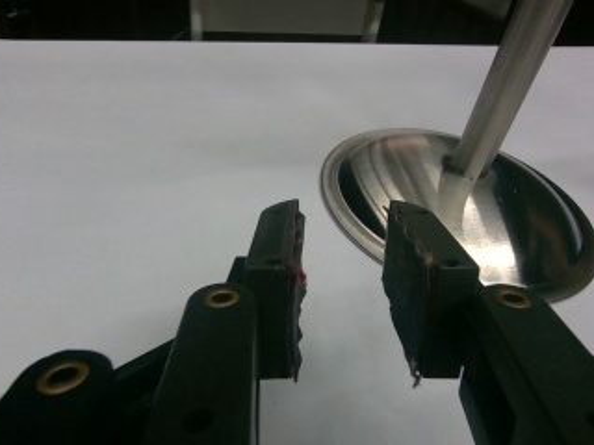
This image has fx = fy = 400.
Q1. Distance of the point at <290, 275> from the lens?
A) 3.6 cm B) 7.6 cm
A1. B)

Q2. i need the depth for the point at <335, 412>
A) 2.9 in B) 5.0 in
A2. B)

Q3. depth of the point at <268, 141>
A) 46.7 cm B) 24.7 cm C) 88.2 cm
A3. B)

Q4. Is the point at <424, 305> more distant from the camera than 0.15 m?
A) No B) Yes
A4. A)

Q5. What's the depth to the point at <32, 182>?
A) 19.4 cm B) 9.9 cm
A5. A)

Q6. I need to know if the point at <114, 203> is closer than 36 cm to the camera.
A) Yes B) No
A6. A)

